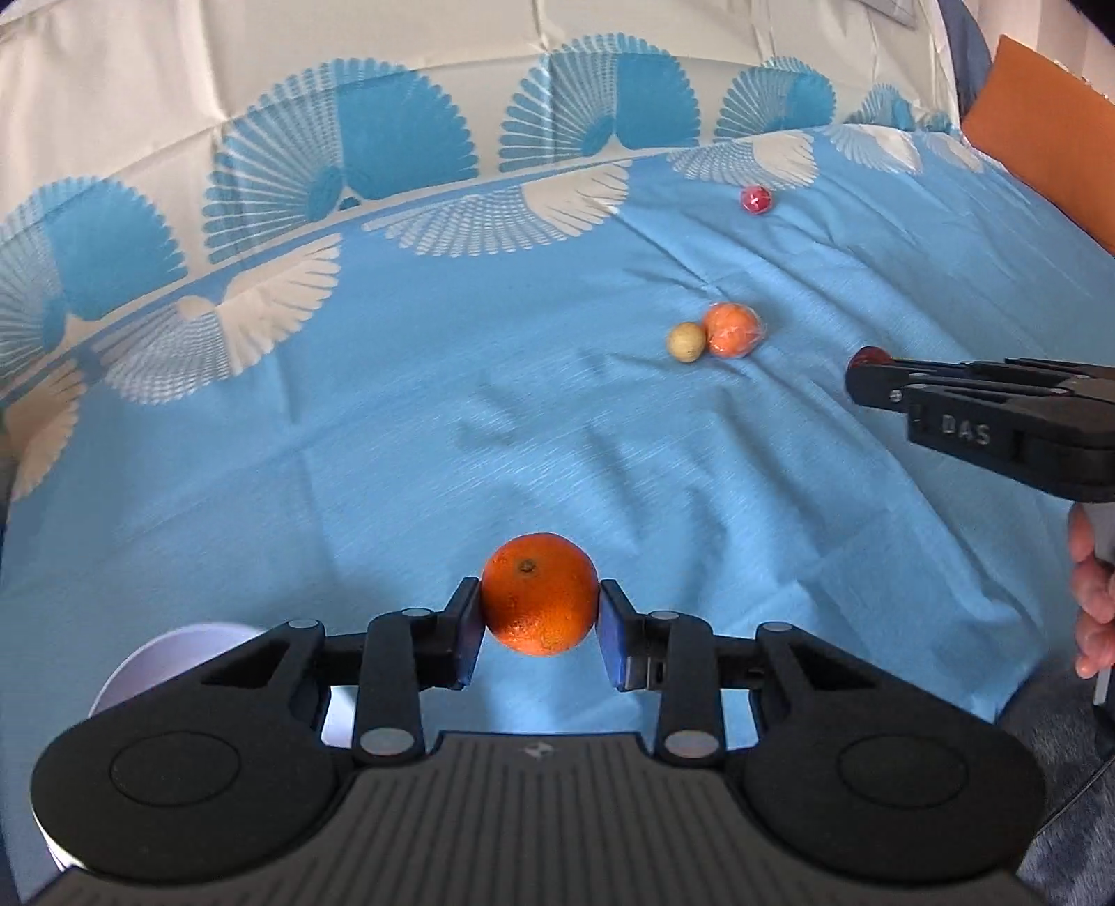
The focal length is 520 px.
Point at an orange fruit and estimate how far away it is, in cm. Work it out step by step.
Pixel: (540, 586)
Edges: (539, 533), (539, 655)
Span in the image = 655 − 533 = 122 px
True span ≈ 3.4 cm
Depth = focal length × true span / span in the image = 520 × 3.4 / 122 = 14.5 cm
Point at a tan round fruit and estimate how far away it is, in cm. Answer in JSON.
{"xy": [687, 341], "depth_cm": 31.4}
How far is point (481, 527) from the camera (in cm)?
26.1
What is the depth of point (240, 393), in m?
0.33
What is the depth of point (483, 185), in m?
0.46
